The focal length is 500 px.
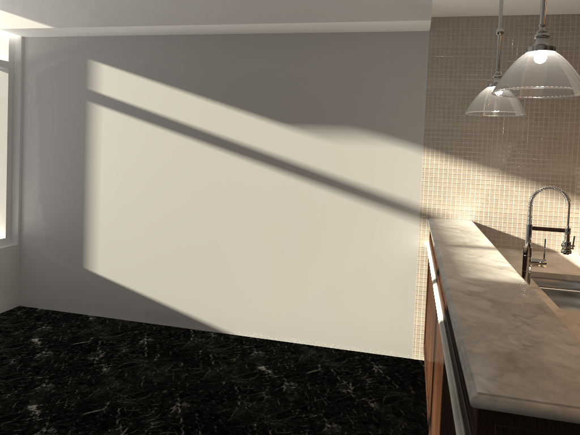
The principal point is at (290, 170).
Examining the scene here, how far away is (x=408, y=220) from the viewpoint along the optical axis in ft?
12.5

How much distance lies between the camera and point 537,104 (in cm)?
357

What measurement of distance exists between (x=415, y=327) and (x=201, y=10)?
292 centimetres

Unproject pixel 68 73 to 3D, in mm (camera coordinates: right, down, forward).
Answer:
(-1978, -861, 4472)

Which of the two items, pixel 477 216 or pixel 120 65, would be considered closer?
pixel 477 216

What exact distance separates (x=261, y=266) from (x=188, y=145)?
3.89 ft

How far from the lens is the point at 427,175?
3762 mm

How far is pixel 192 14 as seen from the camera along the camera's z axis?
12.6 ft

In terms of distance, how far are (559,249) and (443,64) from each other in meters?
1.56

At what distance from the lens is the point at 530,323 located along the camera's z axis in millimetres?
1447

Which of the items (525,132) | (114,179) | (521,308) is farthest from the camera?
(114,179)

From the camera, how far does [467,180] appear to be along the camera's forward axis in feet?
12.1

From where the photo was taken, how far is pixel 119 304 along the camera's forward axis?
14.5ft

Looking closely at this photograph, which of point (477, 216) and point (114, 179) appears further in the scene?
point (114, 179)

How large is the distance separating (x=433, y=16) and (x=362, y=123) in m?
0.94

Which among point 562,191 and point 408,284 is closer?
point 562,191

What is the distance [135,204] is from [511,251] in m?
3.04

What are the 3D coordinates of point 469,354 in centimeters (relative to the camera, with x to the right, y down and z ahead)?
(43, 44, 120)

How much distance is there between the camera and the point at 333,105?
12.9 ft

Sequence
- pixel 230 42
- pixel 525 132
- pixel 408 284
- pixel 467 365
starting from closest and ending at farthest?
pixel 467 365 < pixel 525 132 < pixel 408 284 < pixel 230 42

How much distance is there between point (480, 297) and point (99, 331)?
3.41 metres

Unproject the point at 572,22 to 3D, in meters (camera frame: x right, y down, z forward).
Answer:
(1.98, -1.03, 3.50)

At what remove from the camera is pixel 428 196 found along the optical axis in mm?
3765
